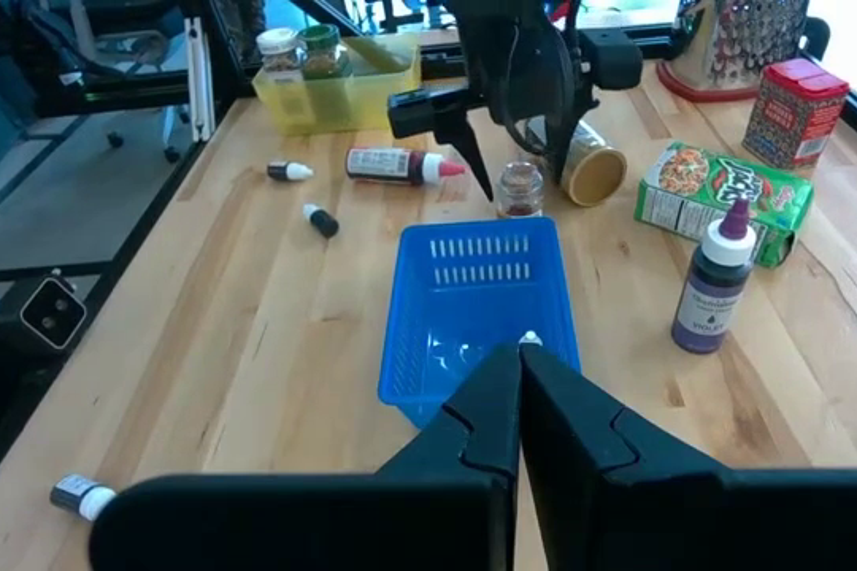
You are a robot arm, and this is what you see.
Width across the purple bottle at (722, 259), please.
about 3.1 cm
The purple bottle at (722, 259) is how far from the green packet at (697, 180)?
about 15.1 cm
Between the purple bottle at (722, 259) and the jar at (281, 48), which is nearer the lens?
the purple bottle
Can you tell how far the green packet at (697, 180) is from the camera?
about 42.4 cm
